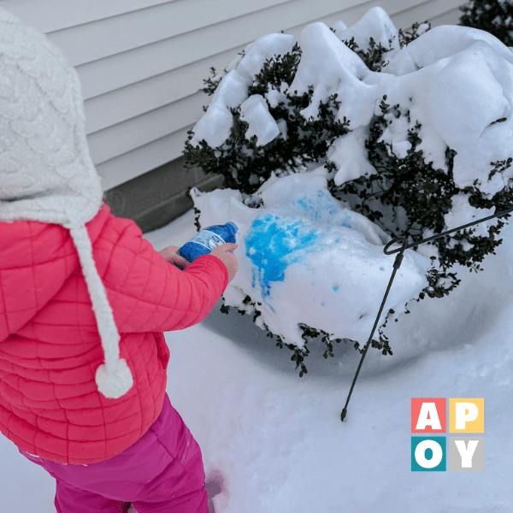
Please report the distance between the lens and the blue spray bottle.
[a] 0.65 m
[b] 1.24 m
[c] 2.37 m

b

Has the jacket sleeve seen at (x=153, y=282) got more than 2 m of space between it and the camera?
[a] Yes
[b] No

b

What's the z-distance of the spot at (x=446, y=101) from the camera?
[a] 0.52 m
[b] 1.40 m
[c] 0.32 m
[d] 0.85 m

b

